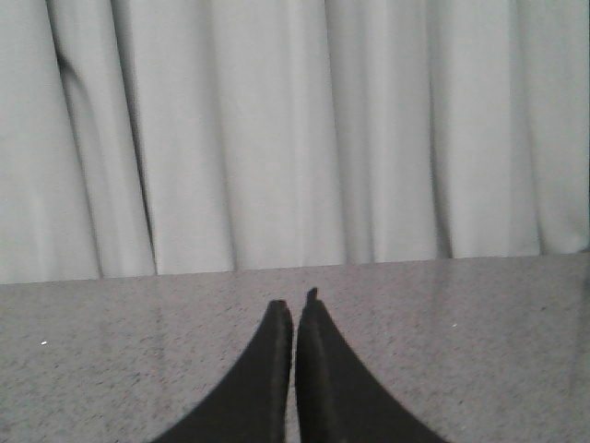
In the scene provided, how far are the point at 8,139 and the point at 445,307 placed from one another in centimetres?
55.9

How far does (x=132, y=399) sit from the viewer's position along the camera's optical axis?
354 millimetres

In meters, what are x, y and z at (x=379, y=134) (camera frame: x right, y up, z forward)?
(0.111, 0.091, 0.603)

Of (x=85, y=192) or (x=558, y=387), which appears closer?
(x=558, y=387)

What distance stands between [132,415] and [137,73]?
0.391 metres

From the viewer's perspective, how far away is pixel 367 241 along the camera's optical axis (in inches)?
25.64

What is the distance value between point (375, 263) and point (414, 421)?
1.902ft

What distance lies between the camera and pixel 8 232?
600mm

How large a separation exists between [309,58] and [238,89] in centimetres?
11.0

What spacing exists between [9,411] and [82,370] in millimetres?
62

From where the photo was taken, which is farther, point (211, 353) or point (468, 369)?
point (211, 353)

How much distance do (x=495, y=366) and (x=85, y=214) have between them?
20.11 inches

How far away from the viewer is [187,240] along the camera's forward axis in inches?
24.12

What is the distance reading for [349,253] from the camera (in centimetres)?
65.9

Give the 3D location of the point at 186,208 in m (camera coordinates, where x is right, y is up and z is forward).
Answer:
(-0.144, -0.007, 0.603)

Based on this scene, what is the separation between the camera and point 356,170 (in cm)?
63.6

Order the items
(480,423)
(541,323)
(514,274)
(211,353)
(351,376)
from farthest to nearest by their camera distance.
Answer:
(514,274), (541,323), (211,353), (480,423), (351,376)

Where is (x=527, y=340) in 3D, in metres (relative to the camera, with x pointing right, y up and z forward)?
(0.214, -0.126, 0.423)

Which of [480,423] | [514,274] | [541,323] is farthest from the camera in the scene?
[514,274]

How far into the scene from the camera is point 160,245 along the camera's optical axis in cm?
61.0

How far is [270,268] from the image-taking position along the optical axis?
65.1cm

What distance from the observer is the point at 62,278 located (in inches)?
24.23

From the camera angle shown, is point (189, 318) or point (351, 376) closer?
point (351, 376)
